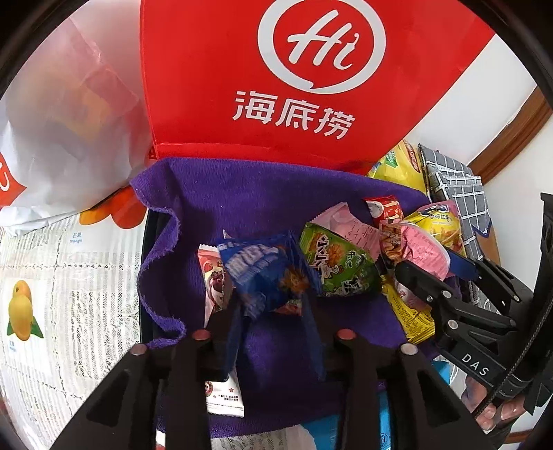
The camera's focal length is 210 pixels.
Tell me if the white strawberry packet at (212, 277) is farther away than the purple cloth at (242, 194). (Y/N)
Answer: N.
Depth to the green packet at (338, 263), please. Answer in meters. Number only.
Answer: 0.151
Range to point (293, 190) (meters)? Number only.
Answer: 0.202
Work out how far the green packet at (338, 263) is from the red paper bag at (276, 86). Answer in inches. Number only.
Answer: 5.3
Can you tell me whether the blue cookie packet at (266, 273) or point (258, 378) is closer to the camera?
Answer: blue cookie packet at (266, 273)
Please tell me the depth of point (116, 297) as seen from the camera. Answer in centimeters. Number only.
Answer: 13.5
